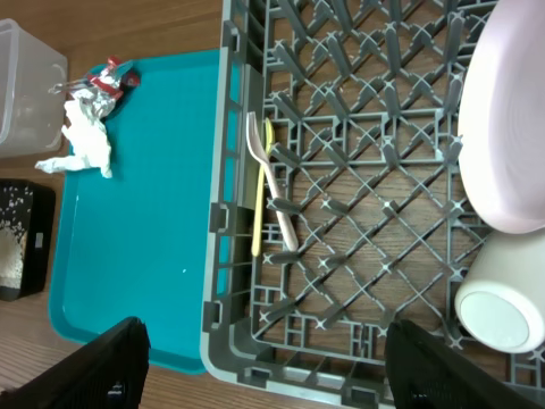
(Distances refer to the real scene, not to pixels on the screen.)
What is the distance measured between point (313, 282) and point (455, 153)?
0.18m

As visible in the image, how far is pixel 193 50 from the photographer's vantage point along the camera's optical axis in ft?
1.69

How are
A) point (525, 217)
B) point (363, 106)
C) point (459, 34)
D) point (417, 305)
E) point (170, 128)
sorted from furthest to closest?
1. point (170, 128)
2. point (363, 106)
3. point (417, 305)
4. point (459, 34)
5. point (525, 217)

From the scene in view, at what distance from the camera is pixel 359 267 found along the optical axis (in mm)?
393

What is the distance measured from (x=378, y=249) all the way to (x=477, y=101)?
165 millimetres

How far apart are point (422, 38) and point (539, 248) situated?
0.23m

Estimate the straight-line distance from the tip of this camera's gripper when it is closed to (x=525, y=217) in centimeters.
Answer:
24.5

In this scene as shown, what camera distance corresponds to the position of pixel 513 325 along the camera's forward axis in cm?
24.9

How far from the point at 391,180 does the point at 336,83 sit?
12.5 cm

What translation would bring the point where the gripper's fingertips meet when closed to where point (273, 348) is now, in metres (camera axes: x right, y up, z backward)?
(0.002, -0.127, -0.319)

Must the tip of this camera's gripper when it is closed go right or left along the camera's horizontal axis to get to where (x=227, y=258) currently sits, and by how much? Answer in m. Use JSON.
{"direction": "left", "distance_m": 0.045}

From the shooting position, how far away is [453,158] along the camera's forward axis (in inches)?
13.06

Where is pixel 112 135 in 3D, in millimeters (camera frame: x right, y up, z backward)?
(-241, 104, -550)

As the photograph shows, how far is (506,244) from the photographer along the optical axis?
0.923ft

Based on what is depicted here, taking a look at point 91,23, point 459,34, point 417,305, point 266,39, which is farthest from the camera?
point 91,23

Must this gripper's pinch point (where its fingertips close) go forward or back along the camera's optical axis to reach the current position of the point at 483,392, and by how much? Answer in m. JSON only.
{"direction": "back", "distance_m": 0.036}

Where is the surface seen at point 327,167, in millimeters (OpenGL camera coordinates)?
(61, 41, -415)

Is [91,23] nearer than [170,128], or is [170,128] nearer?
[170,128]

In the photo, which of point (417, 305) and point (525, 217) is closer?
point (525, 217)

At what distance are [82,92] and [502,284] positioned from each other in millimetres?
545

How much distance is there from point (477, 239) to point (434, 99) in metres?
0.14

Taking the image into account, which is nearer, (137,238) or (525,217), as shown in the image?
(525,217)

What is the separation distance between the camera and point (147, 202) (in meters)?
0.51

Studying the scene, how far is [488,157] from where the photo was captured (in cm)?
32.6

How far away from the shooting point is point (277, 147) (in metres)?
0.35

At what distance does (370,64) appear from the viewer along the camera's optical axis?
412mm

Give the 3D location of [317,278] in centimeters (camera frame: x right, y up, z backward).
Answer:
(4.6, -7.7, -38.5)
